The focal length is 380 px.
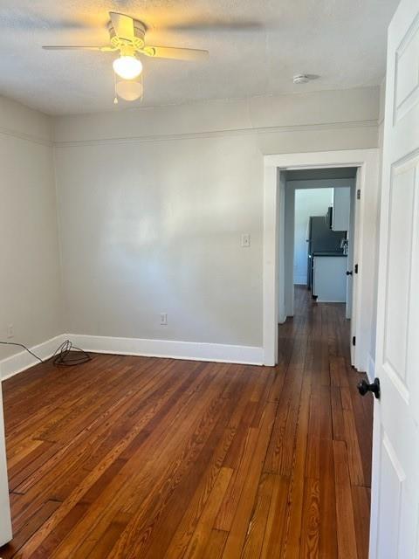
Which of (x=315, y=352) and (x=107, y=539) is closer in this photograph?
(x=107, y=539)

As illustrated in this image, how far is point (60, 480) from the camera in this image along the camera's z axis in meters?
2.14

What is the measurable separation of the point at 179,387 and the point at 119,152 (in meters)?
2.47

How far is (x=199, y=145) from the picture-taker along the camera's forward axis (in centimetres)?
379

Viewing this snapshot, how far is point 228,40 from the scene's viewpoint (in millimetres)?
2453

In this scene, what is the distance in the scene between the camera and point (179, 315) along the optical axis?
161 inches

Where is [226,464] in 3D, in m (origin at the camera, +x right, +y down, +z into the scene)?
(0.10, 1.10, 2.28)

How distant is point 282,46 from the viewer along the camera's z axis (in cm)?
255

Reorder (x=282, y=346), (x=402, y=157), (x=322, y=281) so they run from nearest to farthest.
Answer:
(x=402, y=157)
(x=282, y=346)
(x=322, y=281)

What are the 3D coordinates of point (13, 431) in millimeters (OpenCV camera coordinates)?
(-1367, 1063, 2680)

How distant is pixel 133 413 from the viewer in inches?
115

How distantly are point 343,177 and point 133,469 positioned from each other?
16.8ft

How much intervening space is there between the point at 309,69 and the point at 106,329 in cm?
325

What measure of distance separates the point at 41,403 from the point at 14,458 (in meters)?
0.80

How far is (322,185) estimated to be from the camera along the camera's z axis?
590 cm

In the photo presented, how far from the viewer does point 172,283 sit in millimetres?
4074

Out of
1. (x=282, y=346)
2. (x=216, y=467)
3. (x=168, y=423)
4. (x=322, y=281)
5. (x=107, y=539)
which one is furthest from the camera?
(x=322, y=281)

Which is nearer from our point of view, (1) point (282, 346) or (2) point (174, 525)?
(2) point (174, 525)

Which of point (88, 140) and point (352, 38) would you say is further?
point (88, 140)

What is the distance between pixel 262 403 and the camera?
10.1 feet

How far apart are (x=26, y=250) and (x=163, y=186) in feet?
5.01

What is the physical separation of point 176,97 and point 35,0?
5.54 ft

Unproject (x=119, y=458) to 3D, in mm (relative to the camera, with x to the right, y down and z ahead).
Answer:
(-553, 1093, 2352)
